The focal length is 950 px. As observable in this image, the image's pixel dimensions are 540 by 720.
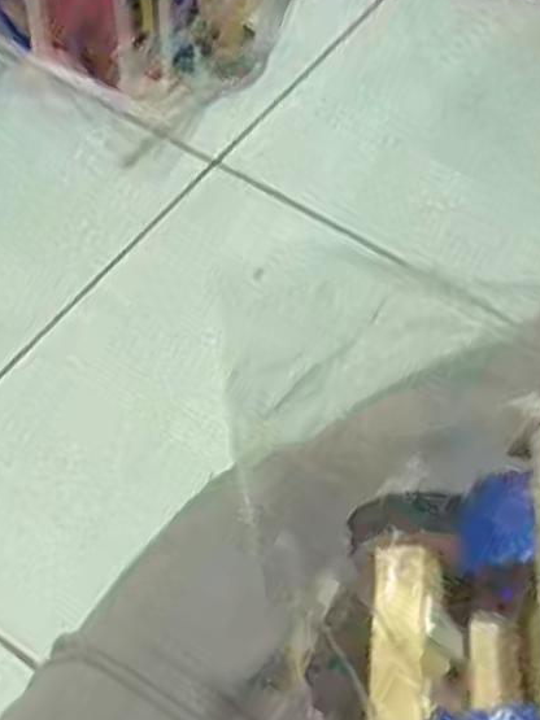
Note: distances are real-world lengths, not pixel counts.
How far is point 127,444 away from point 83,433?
0.031 meters

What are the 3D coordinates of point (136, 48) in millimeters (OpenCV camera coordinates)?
(-112, -261, 797)

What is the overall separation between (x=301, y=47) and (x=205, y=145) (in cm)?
16.1

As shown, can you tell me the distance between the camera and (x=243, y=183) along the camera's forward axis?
2.564 feet

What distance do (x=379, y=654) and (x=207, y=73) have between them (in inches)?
24.36

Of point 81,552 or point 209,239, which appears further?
point 209,239

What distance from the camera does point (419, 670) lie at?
0.311 meters

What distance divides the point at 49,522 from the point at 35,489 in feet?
0.080

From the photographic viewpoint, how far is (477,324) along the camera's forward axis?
727 mm

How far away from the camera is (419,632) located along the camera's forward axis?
316 millimetres

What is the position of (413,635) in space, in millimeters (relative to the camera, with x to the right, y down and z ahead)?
(47, 91, 316)

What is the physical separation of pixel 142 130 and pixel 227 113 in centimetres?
7.8

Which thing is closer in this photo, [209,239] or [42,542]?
[42,542]

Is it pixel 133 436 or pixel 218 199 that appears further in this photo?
pixel 218 199

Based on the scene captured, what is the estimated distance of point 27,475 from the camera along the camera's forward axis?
24.77 inches

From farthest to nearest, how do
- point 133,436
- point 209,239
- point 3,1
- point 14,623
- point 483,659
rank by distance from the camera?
1. point 3,1
2. point 209,239
3. point 133,436
4. point 14,623
5. point 483,659

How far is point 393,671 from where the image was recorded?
312mm

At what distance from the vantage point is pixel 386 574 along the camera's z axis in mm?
328

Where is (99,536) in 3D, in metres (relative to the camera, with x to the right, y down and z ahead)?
(-0.113, 0.116, 0.623)

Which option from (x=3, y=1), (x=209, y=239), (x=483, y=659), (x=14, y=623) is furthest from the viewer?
(x=3, y=1)

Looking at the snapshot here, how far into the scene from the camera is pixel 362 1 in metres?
0.929

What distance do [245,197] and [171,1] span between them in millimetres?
171

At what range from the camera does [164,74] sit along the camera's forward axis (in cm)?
81.1
